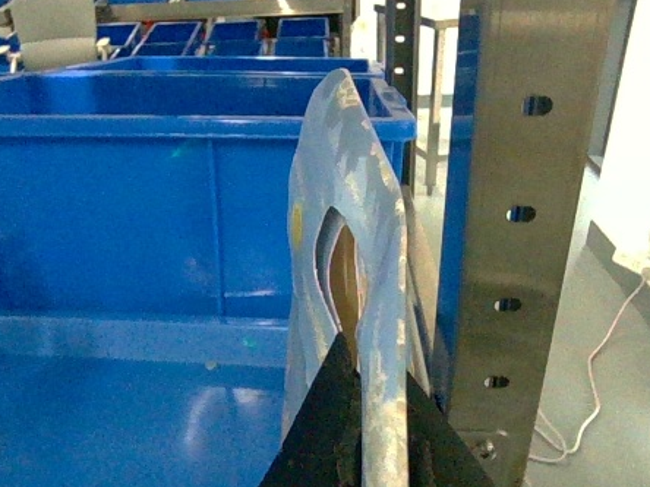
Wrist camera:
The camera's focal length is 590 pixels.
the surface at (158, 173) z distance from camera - 41.4 cm.
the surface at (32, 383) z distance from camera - 42.3 cm.
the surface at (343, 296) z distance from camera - 11.7 cm.
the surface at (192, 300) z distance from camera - 45.3 cm.
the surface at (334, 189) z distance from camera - 11.7 cm.
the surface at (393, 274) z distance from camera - 8.4 cm.
